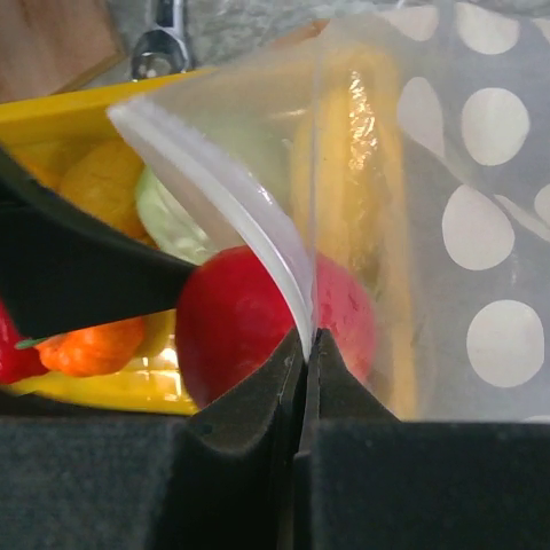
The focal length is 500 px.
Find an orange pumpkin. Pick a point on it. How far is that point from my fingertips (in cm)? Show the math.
Where the fingertips would meet: pixel (310, 335), depth ≈ 14.9 cm
Orange pumpkin: pixel (89, 352), depth ≈ 34.3 cm
Forward = object depth − fingertip depth = 34.3 − 14.9 = 19.4 cm
Right of the fingertips ≈ -16.1 cm
Down from the fingertips ≈ 3.7 cm
Distance = √(forward² + right² + down²) = √(19.4² + (-16.1)² + 3.7²) = 25.5 cm
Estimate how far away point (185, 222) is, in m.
0.270
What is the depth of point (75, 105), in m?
0.315
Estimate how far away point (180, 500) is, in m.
0.036
